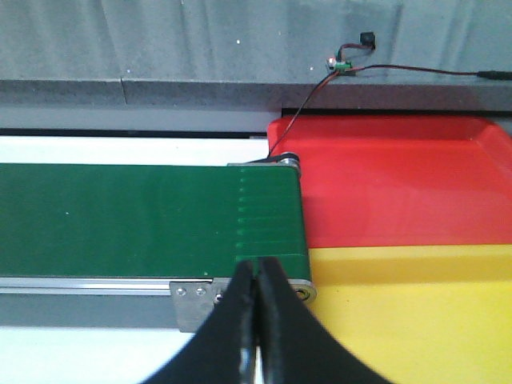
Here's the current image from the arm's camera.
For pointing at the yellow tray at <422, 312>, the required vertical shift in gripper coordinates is down.
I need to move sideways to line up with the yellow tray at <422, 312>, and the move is 147 mm to the right.
